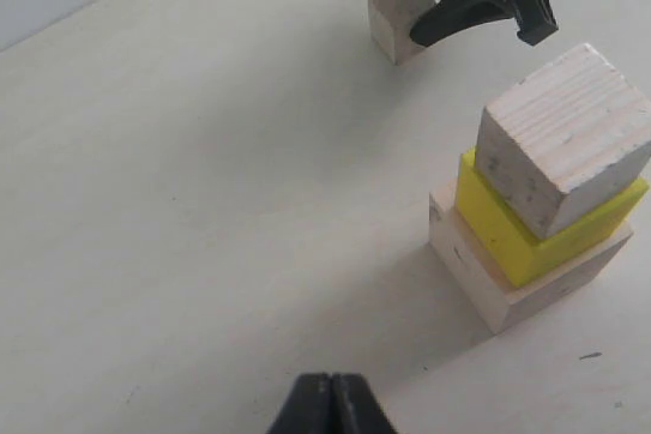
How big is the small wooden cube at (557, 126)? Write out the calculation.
Actual span: about 6.4 cm
Opposite edges: (520, 83), (616, 193)
Apparent span = sqrt((616 - 520)^2 + (193 - 83)^2) = 146 px
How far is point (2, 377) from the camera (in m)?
0.436
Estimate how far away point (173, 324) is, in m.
0.430
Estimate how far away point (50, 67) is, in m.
0.537
